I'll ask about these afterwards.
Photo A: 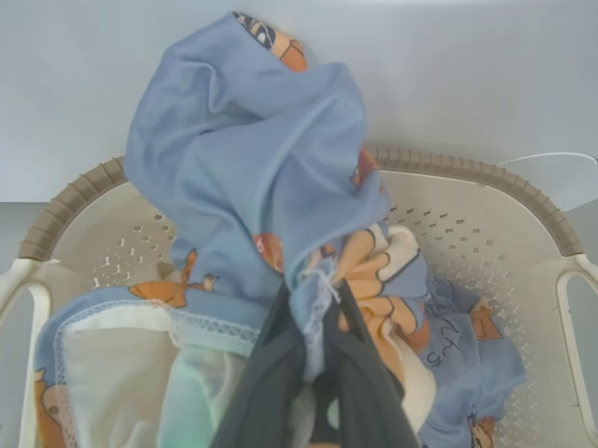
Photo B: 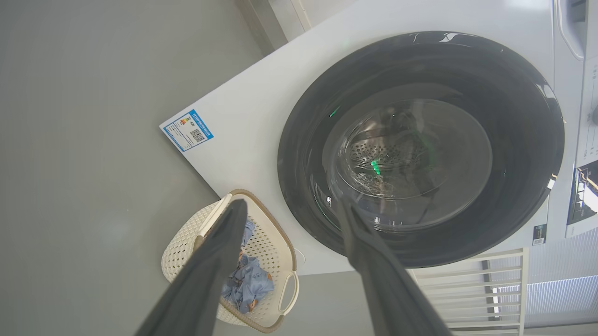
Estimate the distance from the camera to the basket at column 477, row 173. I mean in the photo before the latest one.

It's about 21.0 cm away.

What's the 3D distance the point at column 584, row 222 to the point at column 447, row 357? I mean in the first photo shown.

Just about 25.6 cm.

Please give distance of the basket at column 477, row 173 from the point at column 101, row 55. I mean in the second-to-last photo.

Best guess: 19.0 cm.

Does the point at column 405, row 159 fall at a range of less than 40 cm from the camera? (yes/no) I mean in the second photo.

No

